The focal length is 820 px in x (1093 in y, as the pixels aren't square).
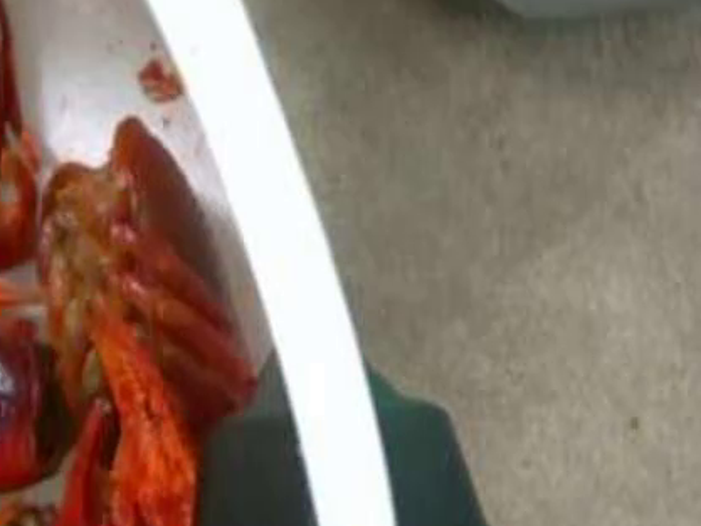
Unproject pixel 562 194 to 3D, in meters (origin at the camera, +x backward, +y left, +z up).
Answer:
(-0.692, -0.167, 0.039)

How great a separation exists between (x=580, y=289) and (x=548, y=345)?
0.041 m

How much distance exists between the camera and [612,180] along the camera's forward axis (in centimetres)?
68.7

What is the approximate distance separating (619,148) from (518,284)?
110 mm

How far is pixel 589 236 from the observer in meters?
0.689

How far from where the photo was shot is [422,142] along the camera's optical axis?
707 millimetres

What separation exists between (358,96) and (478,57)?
0.099 m

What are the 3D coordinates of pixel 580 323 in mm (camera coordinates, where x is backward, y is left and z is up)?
(-690, -182, -38)

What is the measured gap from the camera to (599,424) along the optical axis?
689 mm

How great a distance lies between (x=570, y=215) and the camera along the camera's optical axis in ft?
2.266

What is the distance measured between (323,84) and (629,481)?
349 mm

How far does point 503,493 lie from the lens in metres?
0.697

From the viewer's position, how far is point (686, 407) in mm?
681

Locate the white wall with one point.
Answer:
(311, 273)

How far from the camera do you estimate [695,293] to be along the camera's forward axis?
679mm
